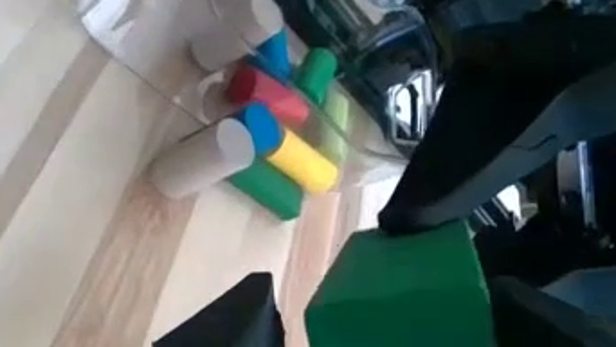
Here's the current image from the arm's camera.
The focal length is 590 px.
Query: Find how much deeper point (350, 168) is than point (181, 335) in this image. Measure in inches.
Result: roughly 18.5 in
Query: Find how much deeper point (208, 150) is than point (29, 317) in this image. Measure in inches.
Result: roughly 2.2 in
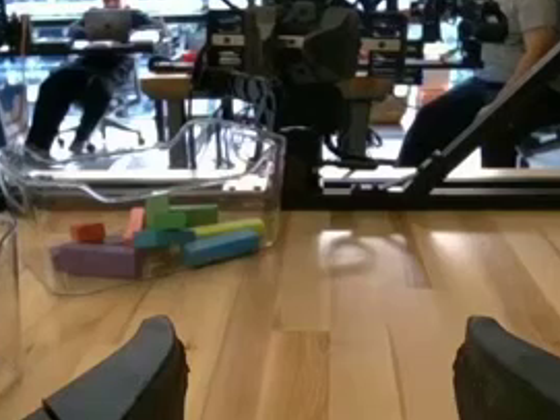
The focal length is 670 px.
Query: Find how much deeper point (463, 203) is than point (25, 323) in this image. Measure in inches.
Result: roughly 7.3 in
